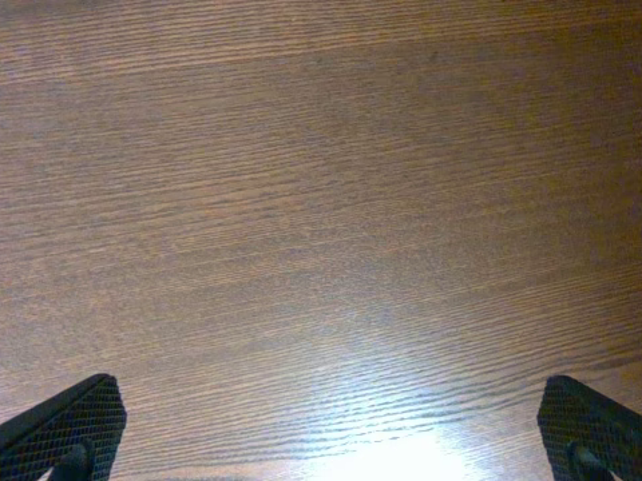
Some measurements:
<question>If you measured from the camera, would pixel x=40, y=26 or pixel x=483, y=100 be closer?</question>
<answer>pixel x=40, y=26</answer>
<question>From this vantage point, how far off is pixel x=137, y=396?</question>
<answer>27.4 cm</answer>
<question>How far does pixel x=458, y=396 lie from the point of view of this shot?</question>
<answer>31.2 cm</answer>
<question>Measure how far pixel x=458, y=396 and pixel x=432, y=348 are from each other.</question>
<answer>4.2 cm</answer>
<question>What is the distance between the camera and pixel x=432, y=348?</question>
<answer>30.8 cm</answer>
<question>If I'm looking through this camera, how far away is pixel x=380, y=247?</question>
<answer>29.9 cm</answer>
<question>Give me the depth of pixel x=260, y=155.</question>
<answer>28.3 cm</answer>
